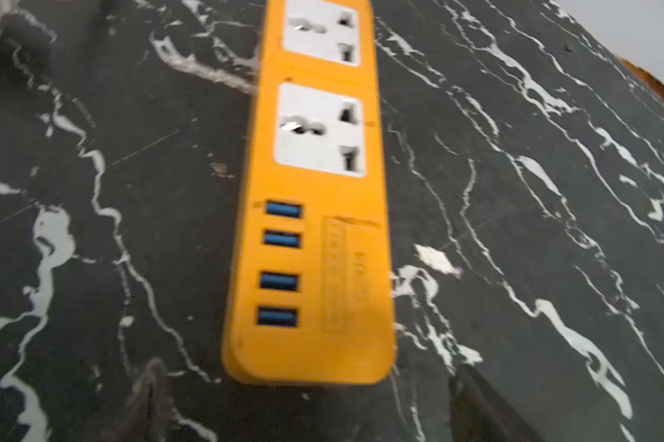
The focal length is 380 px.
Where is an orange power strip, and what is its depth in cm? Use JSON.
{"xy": [311, 310], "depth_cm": 10.9}
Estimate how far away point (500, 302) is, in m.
0.16
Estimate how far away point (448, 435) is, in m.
0.13
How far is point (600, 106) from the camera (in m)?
0.24
